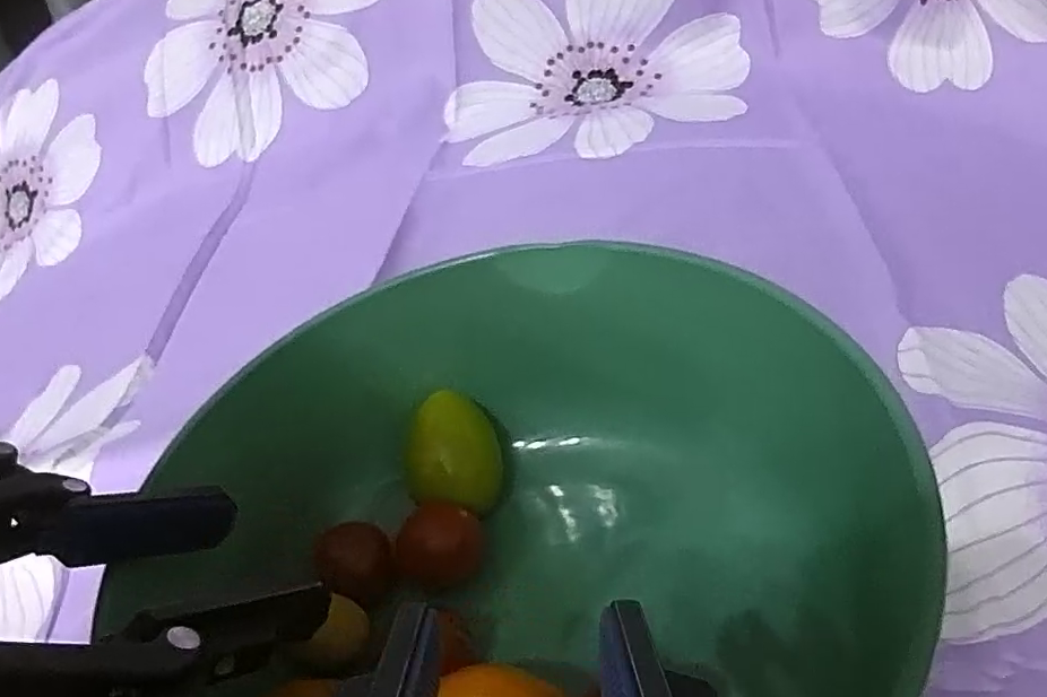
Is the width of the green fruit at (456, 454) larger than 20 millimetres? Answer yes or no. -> Yes
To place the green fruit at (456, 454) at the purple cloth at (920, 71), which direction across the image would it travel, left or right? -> Right
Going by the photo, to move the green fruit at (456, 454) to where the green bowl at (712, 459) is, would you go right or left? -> Right
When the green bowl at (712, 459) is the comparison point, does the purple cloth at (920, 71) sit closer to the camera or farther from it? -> Farther
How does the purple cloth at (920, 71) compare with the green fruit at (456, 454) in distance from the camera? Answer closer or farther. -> Farther
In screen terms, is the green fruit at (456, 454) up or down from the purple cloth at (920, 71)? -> Down
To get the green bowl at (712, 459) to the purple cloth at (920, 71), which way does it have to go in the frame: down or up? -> Up
